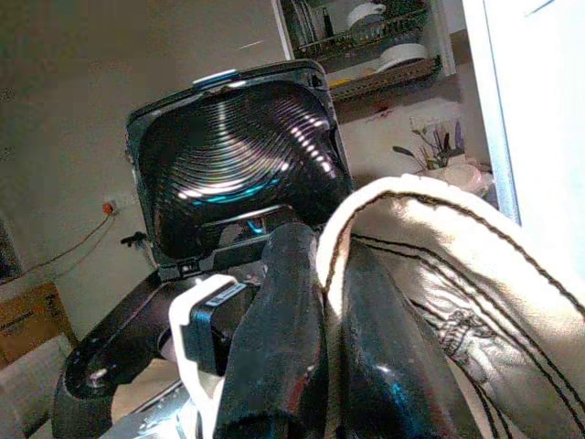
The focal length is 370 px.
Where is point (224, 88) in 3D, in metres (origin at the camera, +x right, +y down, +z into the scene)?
(-0.130, -0.244, 0.710)

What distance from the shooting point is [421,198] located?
3.21 inches

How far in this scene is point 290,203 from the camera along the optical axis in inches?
29.84

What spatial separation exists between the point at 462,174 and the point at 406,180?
1.351 metres

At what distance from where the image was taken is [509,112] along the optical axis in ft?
1.140

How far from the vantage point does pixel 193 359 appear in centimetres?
15.4

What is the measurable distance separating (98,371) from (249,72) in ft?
1.923

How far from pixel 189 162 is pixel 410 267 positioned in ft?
2.270

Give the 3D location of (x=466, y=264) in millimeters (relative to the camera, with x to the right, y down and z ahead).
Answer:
(41, 12, 86)

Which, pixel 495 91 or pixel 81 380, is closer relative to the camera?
pixel 495 91

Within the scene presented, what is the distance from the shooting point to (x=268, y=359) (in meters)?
0.058

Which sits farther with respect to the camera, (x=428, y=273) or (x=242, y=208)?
(x=242, y=208)

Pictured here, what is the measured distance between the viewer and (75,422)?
50.7 centimetres

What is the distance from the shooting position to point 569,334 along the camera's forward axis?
0.080m

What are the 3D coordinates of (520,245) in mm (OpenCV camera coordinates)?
(49, 7, 79)

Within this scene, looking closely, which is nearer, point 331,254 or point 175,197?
point 331,254

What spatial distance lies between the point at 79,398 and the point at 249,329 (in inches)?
23.18

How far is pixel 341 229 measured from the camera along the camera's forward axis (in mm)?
77

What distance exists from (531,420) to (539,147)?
29.8 cm

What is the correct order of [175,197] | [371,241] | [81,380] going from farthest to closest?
[175,197] > [81,380] > [371,241]

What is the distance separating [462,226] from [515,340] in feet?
0.110

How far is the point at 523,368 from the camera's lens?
0.299 feet

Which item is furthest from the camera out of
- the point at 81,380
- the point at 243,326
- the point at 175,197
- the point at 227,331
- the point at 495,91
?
the point at 175,197
